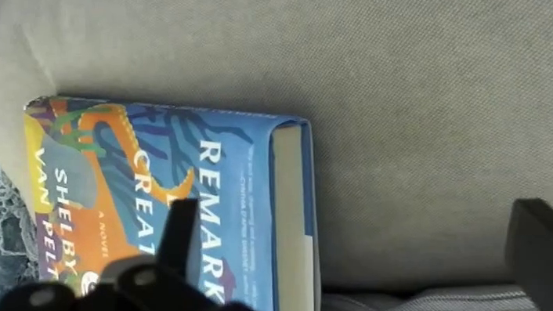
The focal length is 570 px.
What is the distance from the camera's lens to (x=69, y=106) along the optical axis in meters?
0.374

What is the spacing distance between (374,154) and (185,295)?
195mm

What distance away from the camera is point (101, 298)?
0.114 m

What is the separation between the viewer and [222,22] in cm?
30.4

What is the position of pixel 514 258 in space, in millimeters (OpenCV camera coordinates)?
(65, 28, 161)

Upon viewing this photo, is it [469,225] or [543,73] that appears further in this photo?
[469,225]

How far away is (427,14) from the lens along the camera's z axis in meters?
0.248

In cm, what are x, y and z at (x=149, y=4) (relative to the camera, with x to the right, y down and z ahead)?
(-7.4, -8.8, 33.2)

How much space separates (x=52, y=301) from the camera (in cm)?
10.4

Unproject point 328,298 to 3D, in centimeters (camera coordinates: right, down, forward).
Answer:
(3.2, 8.9, 35.8)

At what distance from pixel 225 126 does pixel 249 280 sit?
7.7 centimetres

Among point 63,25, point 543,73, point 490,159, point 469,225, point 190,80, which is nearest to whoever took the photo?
point 543,73

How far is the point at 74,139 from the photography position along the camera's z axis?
0.364 meters

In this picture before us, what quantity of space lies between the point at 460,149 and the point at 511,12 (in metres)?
0.065

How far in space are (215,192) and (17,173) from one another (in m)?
0.279

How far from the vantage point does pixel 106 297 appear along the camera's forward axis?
0.114 meters

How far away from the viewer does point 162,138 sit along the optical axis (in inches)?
12.10

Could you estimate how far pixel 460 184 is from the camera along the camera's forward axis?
11.01 inches

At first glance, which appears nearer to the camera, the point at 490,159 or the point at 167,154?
the point at 490,159

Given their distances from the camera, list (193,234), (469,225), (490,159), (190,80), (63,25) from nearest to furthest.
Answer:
(193,234)
(490,159)
(469,225)
(190,80)
(63,25)

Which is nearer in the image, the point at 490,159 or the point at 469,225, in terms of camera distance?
the point at 490,159

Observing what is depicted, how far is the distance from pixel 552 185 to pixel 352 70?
4.00 inches

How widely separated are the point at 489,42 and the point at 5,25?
0.341 meters
